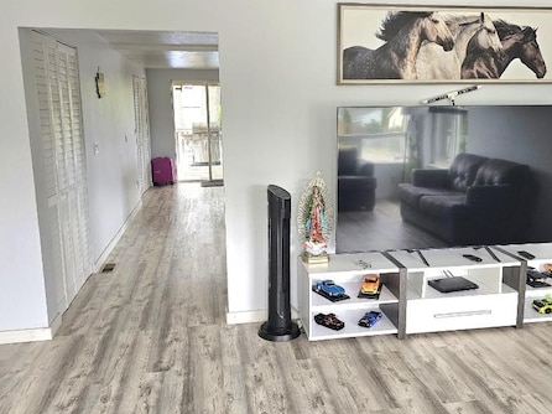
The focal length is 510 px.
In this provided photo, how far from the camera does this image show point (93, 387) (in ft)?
8.91

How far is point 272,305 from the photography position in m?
3.21

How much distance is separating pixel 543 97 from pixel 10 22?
134 inches

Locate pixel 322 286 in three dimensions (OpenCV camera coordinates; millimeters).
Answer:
(298, 510, 3263)

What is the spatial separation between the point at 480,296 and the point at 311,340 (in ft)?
3.62

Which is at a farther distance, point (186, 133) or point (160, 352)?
point (186, 133)

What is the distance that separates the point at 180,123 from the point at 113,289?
6.62 m

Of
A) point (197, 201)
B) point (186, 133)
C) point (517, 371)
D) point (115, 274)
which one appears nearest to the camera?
point (517, 371)

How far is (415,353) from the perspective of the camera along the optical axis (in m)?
2.99

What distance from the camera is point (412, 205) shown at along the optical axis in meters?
3.11

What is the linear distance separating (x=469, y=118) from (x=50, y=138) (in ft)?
8.90

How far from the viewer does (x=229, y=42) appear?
10.4 feet

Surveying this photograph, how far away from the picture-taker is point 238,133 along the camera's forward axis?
3.27m

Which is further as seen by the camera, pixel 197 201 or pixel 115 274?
pixel 197 201

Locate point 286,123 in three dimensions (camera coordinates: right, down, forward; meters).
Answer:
(0.07, -0.54, 3.30)

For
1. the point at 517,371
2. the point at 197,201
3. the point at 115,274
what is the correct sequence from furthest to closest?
the point at 197,201
the point at 115,274
the point at 517,371

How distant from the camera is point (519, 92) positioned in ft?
11.3

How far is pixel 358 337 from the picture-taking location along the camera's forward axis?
3208 mm

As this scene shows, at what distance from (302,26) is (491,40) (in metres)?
1.27

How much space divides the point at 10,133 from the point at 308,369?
2195 mm

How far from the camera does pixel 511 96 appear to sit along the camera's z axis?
343cm

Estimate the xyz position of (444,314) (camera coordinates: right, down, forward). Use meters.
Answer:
(1.06, 0.67, 3.18)

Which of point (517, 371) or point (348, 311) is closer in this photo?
point (517, 371)
